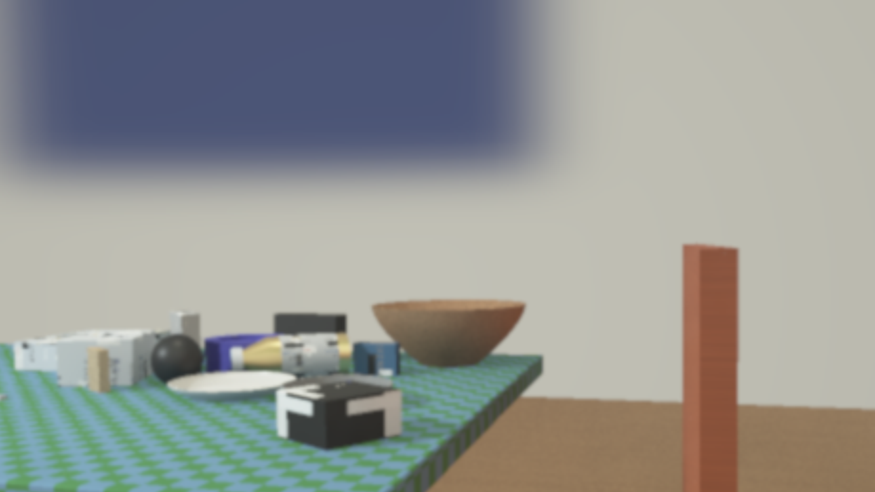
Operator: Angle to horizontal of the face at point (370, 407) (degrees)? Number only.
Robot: 90
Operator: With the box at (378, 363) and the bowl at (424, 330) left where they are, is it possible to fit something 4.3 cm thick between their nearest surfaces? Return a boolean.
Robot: False
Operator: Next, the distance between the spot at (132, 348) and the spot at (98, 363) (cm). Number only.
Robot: 6.5
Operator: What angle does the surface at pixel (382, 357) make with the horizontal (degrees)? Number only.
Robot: 90
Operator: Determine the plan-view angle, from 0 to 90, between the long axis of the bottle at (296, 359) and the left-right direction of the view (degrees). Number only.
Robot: 18
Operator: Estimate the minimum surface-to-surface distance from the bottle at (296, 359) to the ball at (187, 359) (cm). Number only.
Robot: 3.6
